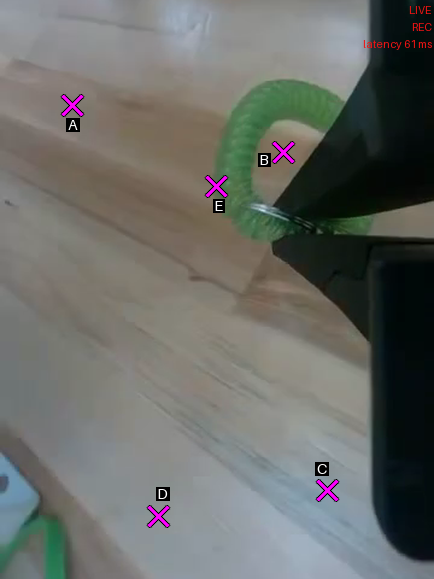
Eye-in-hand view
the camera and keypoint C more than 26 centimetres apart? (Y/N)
N
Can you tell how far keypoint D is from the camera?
13.8 centimetres
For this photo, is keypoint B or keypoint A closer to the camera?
keypoint B
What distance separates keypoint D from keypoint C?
5.8 centimetres
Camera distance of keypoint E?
17.4 centimetres
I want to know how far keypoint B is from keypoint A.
14.5 centimetres
